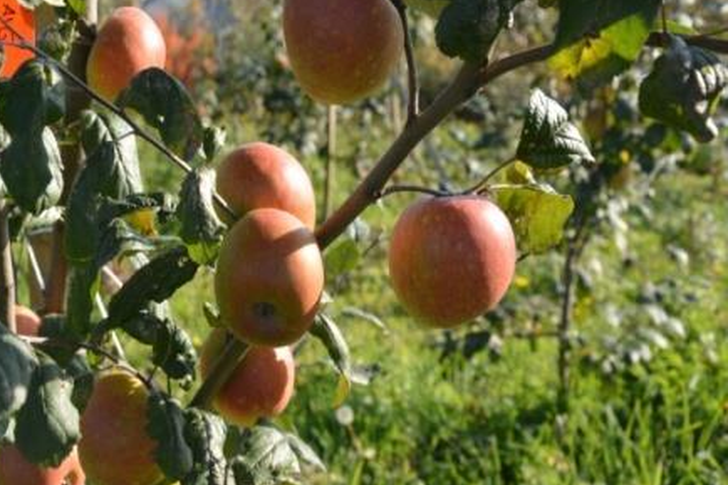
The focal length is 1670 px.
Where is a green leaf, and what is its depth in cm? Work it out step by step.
Position in the image: (99, 182)
Endpoints: (76, 262), (118, 119)
Apparent span = √((118 - 76)² + (262 - 119)²) = 149 px
Physical span ≈ 8.4 cm
Distance = focal length · physical span / apparent span = 1670 · 8.4 / 149 = 94.1 cm
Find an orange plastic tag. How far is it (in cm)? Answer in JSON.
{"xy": [4, 20], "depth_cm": 106.5}
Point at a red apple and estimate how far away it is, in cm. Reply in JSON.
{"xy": [339, 31], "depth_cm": 99.2}
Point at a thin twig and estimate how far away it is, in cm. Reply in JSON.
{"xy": [98, 98], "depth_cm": 93.0}
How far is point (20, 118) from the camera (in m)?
0.881
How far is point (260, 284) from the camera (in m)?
0.948
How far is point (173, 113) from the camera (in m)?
0.961
